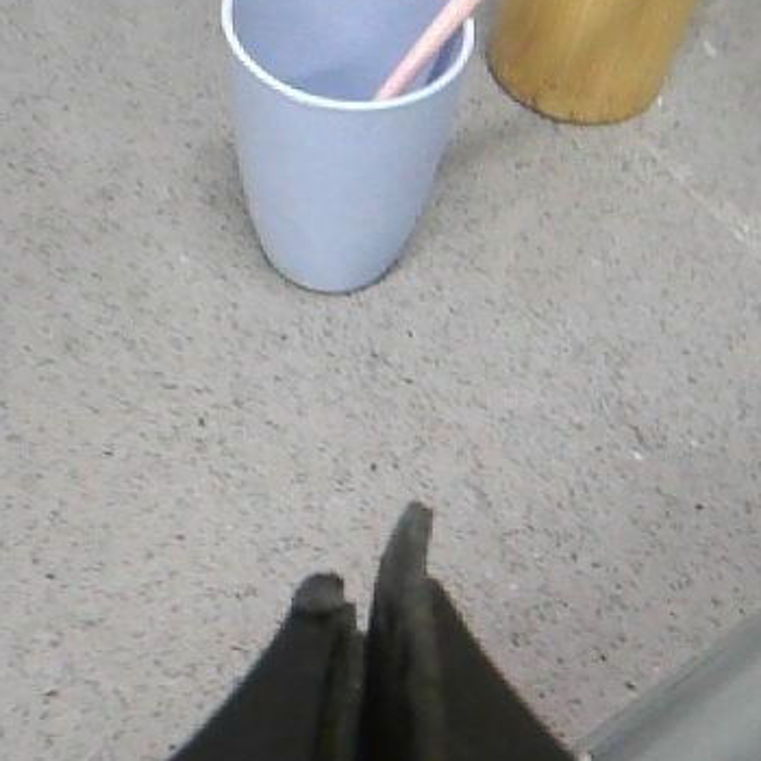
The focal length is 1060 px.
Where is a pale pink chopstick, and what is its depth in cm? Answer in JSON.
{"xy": [403, 77], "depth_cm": 34.1}
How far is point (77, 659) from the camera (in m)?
0.325
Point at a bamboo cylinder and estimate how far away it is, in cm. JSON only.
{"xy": [594, 11], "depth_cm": 42.5}
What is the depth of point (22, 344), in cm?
38.3
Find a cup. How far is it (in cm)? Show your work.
Position in the image: (325, 14)
Edge pixels: (234, 124), (457, 102)
Span in the image = sqrt((457 - 234)^2 + (124 - 102)^2) = 224 px
Physical span: about 7.1 cm
Depth = focal length * physical span / span in the image = 1060 * 7.1 / 224 = 33.6 cm
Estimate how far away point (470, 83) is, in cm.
48.0
